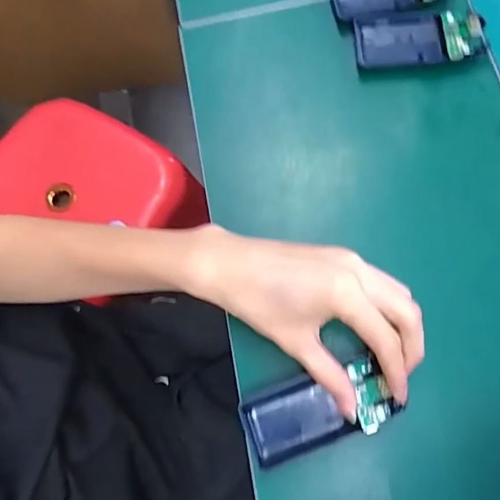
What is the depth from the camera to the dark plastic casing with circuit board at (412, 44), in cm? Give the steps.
Edge pixels: (355, 50), (485, 33)
Actual size across the view ≈ 10.5 cm
Size in pixels = √((485 - 355)² + (50 - 33)²) = 131 px
Focal length ≈ 440 px
Distance from the camera = focal length · actual size / size in pixels = 440 · 10.5 / 131 = 35.3 cm
